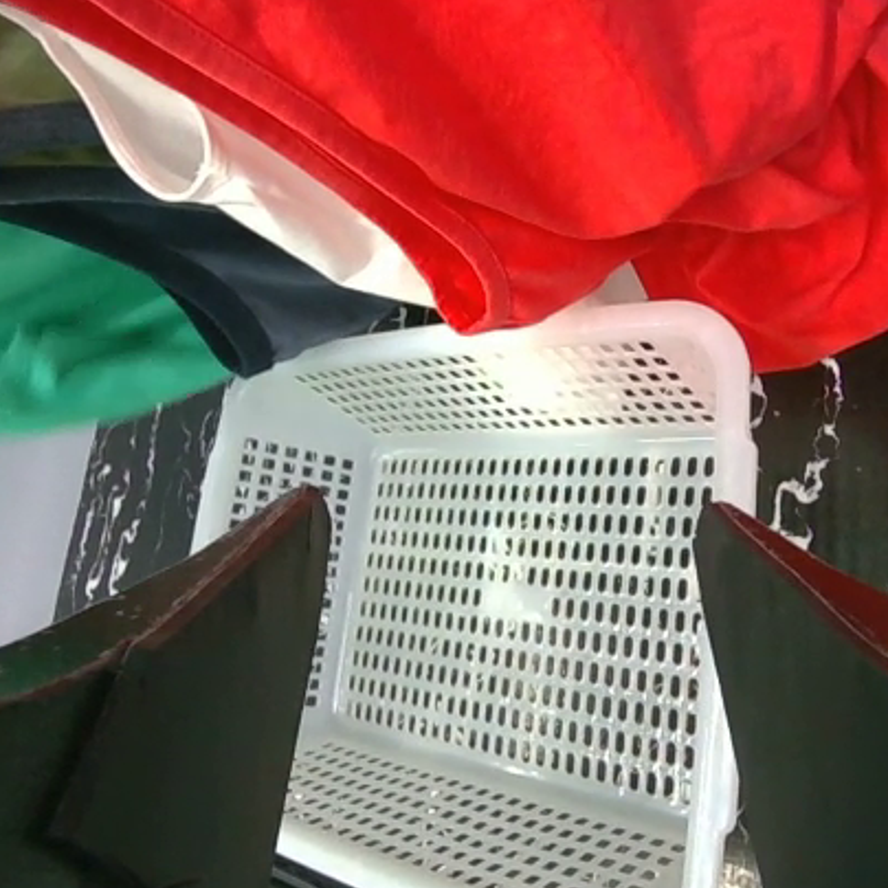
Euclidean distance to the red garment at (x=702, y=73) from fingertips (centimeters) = 20.9
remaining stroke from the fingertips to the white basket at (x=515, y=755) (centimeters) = 7.5
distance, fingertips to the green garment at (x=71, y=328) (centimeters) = 37.1
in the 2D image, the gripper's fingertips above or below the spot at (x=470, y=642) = above
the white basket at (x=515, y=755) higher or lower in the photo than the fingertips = lower
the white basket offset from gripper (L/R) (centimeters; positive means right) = 0.4
